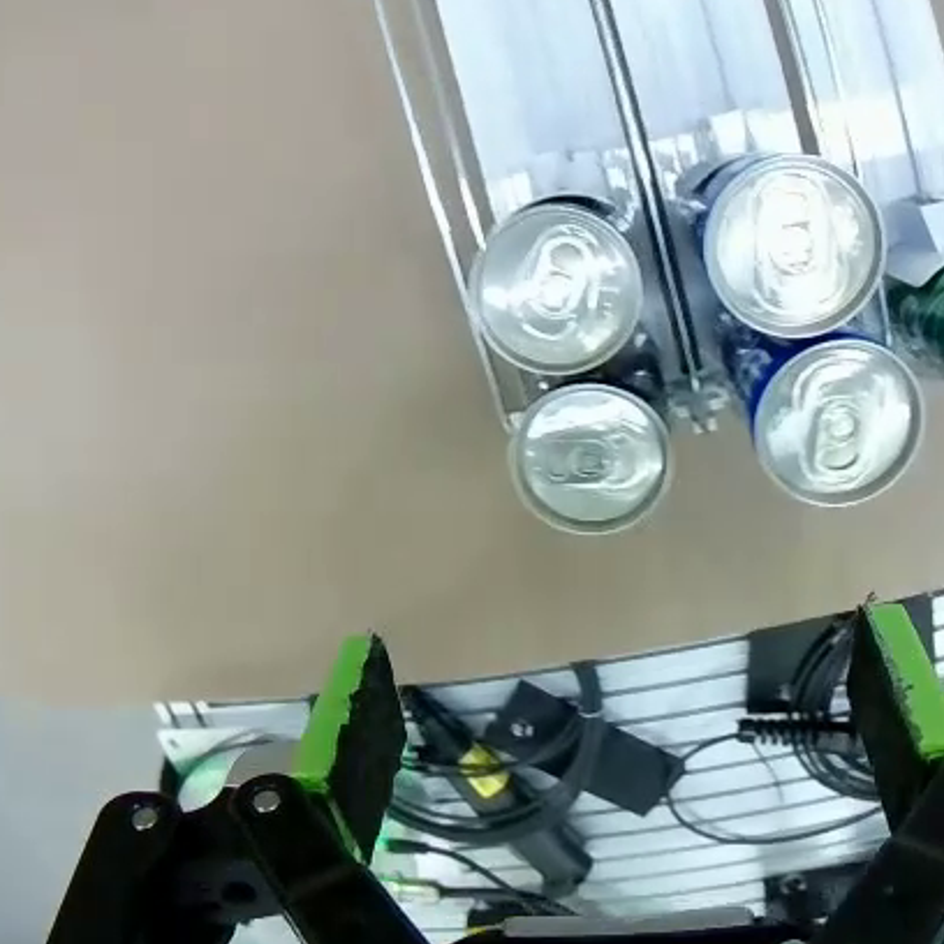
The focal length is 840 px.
For a two-finger grasp, how wide is the silver-topped can near (556, 290) (millimeters)?
Answer:
52 millimetres
What distance separates the blue can near (834, 406) from the camera (millimeters)?
Answer:
236 millimetres
